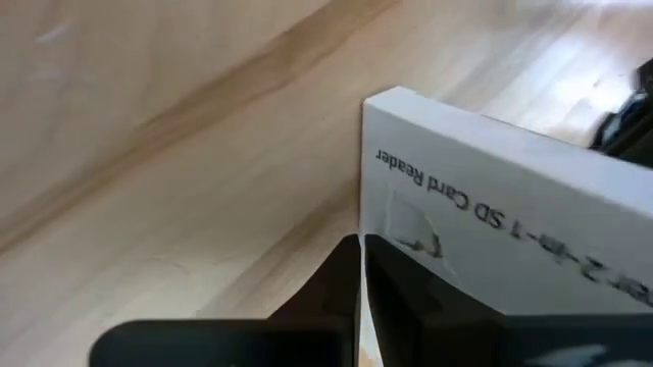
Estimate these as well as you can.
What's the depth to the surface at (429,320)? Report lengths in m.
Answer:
0.057 meters
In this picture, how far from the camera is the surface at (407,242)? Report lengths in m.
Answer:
0.096 meters
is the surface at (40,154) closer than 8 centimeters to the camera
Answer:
Yes
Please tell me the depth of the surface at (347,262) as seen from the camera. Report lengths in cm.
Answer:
8.3 centimeters
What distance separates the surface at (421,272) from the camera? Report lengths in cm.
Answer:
7.6 centimeters
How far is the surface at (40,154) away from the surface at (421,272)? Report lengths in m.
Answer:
0.075 meters
